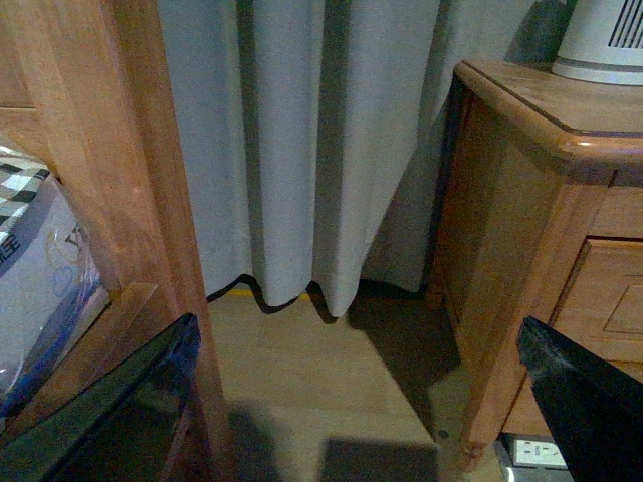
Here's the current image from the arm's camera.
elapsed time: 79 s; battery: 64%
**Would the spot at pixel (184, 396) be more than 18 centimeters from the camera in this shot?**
no

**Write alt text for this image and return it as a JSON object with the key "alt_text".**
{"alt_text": "View from a gripper of a dim room corner with wooden furniture and hanging fabric"}

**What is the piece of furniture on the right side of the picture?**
A wooden cabinet with drawers

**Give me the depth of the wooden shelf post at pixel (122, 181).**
28.4 centimeters

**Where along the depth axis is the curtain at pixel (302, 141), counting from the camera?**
67.0 centimeters

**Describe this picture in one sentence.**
A dim corner of a room is seen between two dark gripper fingers, with wooden furniture on both sides and a long piece of fabric hanging down to the floor at the back.

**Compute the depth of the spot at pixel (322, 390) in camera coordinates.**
70.6 centimeters

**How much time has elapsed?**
79 s

